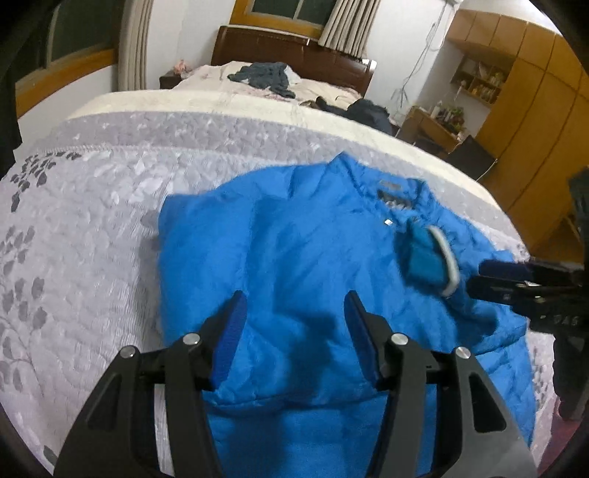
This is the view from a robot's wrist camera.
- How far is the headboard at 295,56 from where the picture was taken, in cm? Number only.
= 186.3
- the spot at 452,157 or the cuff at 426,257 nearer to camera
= cuff at 426,257
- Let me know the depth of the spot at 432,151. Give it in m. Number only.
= 1.750
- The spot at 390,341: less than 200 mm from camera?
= Yep.
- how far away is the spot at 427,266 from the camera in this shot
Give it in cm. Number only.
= 17.0
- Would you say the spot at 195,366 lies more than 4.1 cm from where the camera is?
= Yep.
